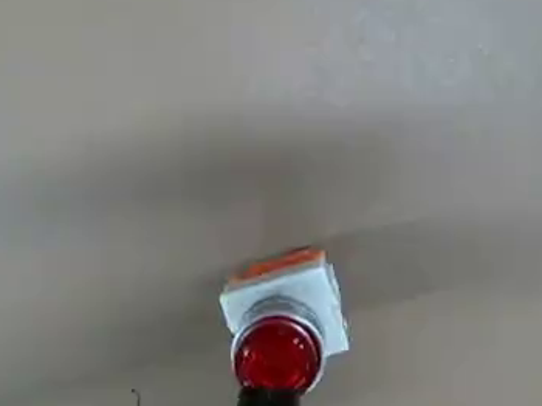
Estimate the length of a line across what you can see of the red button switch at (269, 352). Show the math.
True span ≈ 2.4 cm
Edges: (236, 351), (321, 356)
Apparent span = √((321 - 236)² + (356 - 351)²) = 85 px
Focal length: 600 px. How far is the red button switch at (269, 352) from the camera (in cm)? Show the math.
Depth = focal length × true span / apparent span = 600 × 2.4 / 85 = 16.9 cm
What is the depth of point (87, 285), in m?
0.246
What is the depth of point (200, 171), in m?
0.237
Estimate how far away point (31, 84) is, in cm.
23.4
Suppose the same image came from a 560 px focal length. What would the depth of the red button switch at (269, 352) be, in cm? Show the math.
Depth = focal length × true span / apparent span = 560 × 2.4 / 85 = 15.8 cm
